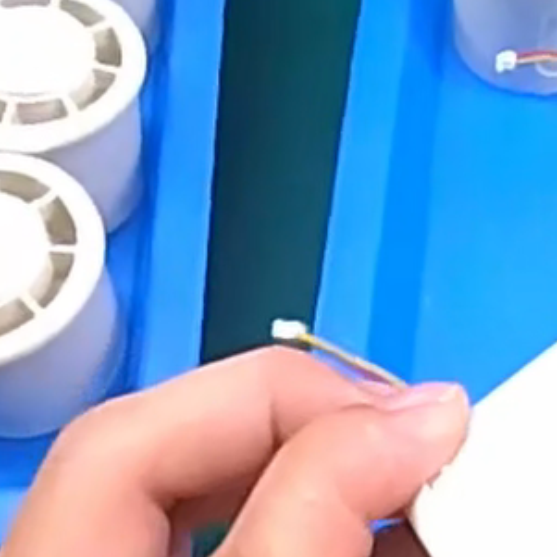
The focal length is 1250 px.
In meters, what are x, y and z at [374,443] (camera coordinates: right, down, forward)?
(0.013, 0.021, 0.164)

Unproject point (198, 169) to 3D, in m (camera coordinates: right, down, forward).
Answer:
(-0.022, -0.030, 0.345)

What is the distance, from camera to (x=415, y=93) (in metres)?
0.362

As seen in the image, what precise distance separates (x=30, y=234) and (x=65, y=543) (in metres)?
0.146

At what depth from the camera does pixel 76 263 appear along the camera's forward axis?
0.305 metres

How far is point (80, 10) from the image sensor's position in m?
0.343

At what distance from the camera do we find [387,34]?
1.183 feet

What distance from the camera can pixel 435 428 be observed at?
0.167m

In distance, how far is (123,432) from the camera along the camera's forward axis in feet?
0.585

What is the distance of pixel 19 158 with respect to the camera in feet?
1.039

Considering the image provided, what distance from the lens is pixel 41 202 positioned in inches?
12.36

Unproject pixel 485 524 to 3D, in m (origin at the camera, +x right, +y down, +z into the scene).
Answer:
(0.027, 0.032, 0.163)

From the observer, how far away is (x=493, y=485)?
6.56 inches

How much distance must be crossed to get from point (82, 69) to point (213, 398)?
0.173m

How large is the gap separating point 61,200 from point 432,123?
4.58 inches

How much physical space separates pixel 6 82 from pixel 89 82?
2.1cm

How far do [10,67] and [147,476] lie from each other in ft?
0.597
